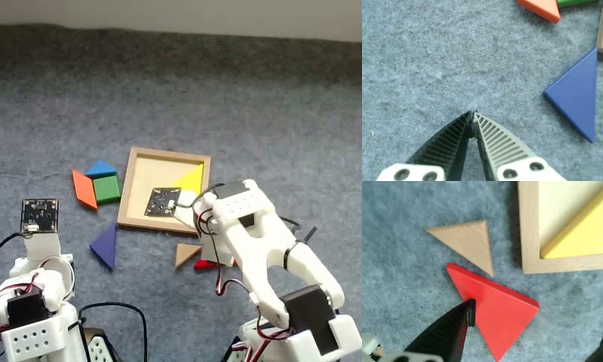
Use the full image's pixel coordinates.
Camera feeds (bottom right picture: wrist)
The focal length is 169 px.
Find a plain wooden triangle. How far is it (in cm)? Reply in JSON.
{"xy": [465, 239], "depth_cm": 9.7}
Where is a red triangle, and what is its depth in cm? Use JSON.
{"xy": [501, 313], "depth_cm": 11.9}
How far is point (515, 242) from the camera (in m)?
0.10
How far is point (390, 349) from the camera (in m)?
0.16
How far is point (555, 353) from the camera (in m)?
0.14
